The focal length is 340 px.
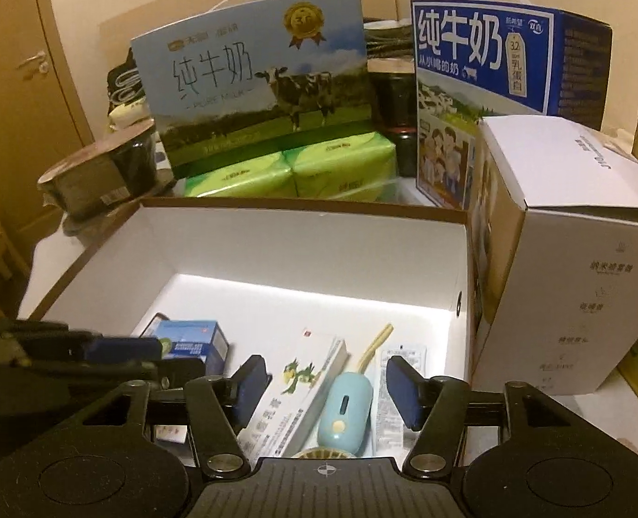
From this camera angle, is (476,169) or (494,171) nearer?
(494,171)

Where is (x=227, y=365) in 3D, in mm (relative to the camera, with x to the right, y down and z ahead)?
(-86, 99, 306)

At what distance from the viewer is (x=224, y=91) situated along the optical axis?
0.37 m

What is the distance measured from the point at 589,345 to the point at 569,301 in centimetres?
5.8

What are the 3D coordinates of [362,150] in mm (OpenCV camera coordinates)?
(52, -134, 409)

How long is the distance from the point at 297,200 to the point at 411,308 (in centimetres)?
14.9

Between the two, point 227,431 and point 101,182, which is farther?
point 101,182

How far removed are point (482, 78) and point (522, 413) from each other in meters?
0.32

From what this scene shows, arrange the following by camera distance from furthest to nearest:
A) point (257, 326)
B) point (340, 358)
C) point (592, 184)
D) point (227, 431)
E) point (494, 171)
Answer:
1. point (257, 326)
2. point (340, 358)
3. point (494, 171)
4. point (592, 184)
5. point (227, 431)

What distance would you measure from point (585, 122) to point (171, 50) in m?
0.43

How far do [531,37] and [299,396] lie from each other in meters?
0.34

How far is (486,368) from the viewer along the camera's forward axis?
22.2 centimetres

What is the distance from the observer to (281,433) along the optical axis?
0.741 feet

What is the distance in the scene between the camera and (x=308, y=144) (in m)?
0.43

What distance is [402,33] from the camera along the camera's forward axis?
1043 millimetres

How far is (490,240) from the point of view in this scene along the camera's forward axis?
0.20m

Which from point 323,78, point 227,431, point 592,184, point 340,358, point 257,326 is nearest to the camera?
point 227,431

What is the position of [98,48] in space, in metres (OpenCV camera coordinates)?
(-0.966, -0.940, 1.081)

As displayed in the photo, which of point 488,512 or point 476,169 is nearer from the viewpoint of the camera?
point 488,512

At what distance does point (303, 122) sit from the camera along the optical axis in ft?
1.36

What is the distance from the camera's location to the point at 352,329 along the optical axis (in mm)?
319

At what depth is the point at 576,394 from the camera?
224 mm

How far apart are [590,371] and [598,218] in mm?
151
